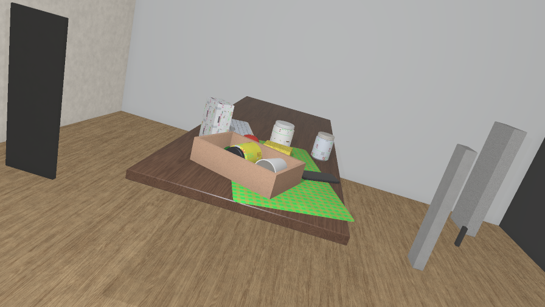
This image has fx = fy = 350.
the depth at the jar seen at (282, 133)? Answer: approximately 1.43m
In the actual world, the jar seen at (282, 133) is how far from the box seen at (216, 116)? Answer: approximately 0.31m
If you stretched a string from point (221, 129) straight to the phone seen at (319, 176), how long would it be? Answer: approximately 0.39m
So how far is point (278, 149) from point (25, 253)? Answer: approximately 1.50m
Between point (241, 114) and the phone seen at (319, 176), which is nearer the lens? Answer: the phone seen at (319, 176)
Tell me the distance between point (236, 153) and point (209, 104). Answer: approximately 0.30m
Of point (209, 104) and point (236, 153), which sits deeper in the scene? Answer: point (209, 104)
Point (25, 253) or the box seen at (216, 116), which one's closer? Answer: the box seen at (216, 116)
